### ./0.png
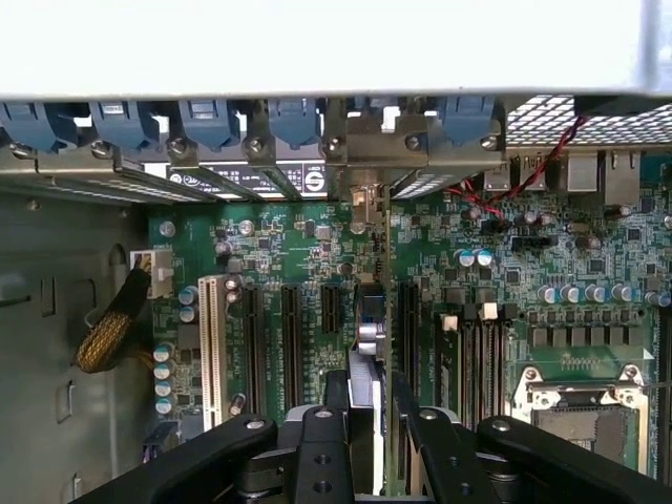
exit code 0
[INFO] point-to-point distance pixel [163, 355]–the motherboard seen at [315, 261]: 3.6 inches
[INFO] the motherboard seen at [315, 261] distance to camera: 8.6 inches
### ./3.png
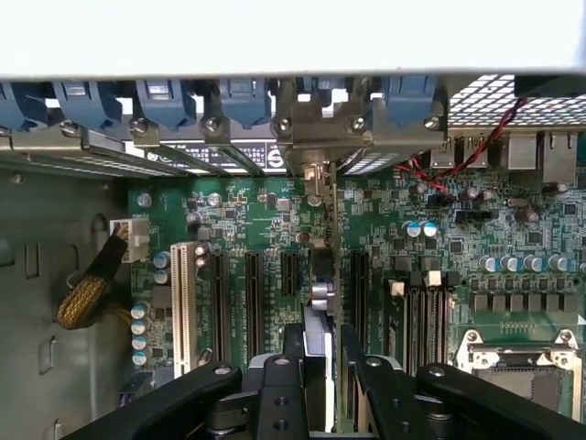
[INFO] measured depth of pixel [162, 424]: 3.2 inches
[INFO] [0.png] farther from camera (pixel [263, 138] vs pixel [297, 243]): pixel [297, 243]
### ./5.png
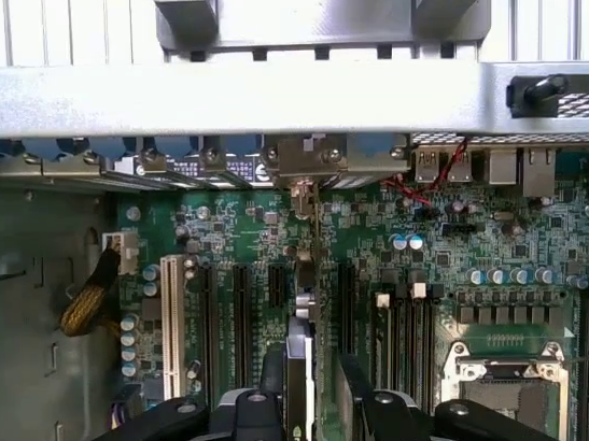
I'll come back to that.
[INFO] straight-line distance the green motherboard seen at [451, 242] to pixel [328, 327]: 3.5 inches
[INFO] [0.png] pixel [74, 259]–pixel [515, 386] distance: 8.8 inches
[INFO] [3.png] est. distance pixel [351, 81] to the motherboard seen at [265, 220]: 5.0 inches
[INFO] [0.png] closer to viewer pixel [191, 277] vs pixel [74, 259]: pixel [74, 259]
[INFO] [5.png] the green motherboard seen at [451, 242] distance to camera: 9.9 inches
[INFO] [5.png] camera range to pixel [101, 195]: 9.5 inches
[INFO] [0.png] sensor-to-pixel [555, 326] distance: 8.7 inches
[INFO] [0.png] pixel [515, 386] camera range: 8.8 inches
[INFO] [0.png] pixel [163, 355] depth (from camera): 8.4 inches
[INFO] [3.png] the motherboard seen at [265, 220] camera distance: 8.3 inches
